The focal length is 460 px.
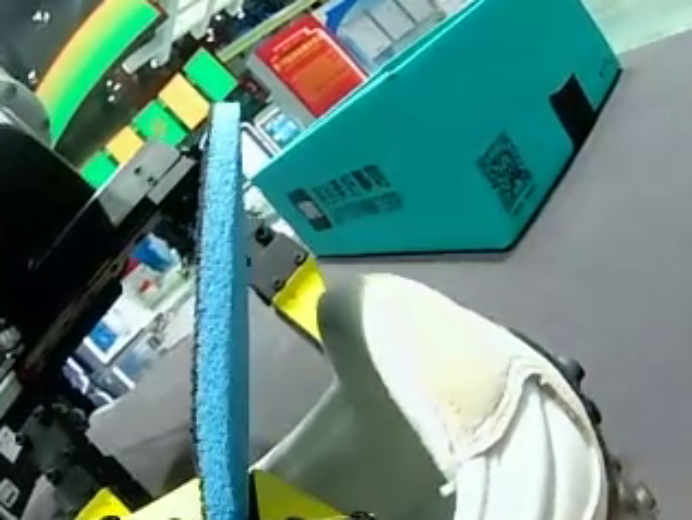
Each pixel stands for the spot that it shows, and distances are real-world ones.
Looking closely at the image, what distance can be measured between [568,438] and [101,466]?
0.152 metres

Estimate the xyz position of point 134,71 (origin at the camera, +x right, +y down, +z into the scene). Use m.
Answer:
(-3.298, -3.229, 6.640)

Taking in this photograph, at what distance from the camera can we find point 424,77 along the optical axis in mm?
279

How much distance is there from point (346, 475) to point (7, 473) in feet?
7.274

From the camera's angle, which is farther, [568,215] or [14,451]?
[14,451]

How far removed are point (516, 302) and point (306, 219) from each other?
33.3 cm

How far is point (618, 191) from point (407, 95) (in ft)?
0.499

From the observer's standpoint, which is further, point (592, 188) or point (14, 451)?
point (14, 451)

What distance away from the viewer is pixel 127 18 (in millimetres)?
5811

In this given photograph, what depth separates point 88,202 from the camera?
5.90 inches

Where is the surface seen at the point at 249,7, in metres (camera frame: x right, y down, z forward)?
(-1.482, -4.639, 7.459)

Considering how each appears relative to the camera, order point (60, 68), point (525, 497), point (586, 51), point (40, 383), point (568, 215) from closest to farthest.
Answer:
point (525, 497) → point (40, 383) → point (568, 215) → point (586, 51) → point (60, 68)

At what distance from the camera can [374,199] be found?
1.309 feet

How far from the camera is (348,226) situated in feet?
1.570

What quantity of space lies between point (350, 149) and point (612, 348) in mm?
250

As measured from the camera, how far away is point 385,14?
23.661 feet

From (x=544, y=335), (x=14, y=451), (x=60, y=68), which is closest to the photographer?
(x=544, y=335)

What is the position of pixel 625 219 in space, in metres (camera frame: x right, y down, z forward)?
(0.170, -0.028, 0.241)

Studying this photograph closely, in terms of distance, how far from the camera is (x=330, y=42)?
723.1 centimetres

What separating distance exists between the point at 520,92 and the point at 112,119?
7663mm

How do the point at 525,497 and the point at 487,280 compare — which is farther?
the point at 487,280

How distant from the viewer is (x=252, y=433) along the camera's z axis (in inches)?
13.31

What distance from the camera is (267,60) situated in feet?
23.573
